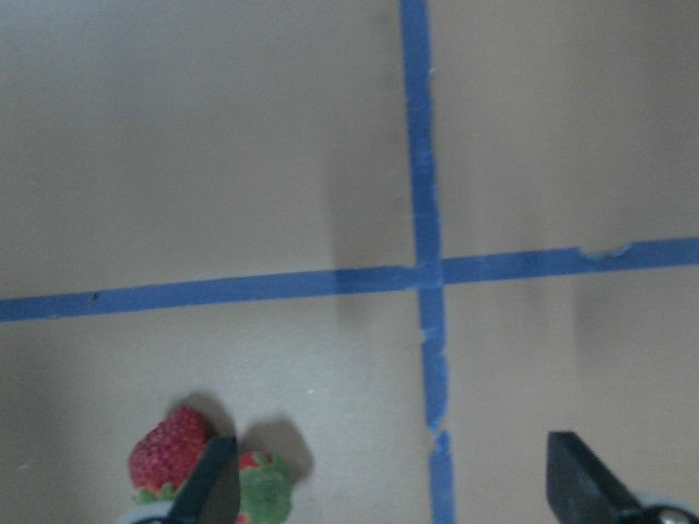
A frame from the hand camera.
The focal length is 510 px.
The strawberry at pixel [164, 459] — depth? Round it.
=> approximately 19 centimetres
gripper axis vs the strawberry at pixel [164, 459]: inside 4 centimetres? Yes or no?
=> no
